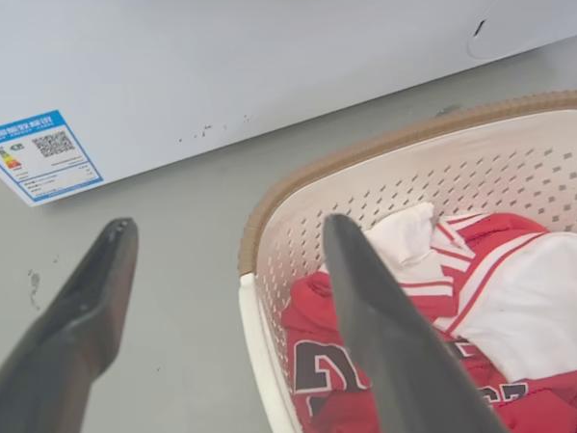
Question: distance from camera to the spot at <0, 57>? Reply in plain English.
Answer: In this image, the depth of the spot at <0, 57> is roughly 0.285 m.

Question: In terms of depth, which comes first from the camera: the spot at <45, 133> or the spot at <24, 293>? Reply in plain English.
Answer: Between the spot at <45, 133> and the spot at <24, 293>, the one that comes first in depth is the spot at <45, 133>.

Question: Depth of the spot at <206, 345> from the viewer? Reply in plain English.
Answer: The depth of the spot at <206, 345> is 0.407 m.

